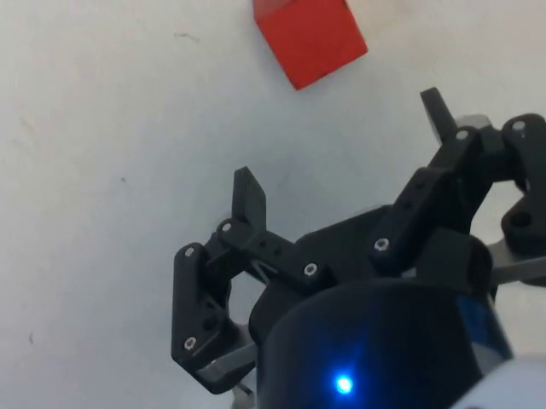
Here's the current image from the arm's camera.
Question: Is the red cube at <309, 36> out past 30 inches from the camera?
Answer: no

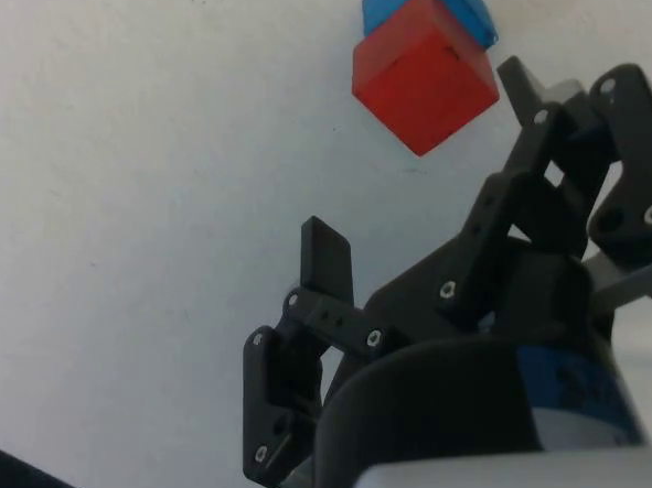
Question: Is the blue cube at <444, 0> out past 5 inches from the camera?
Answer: yes

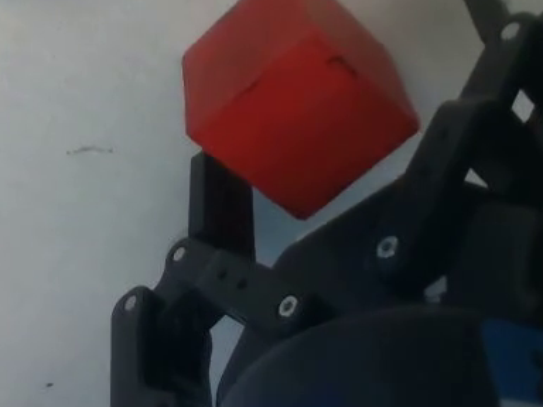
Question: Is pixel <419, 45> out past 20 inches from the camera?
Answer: no

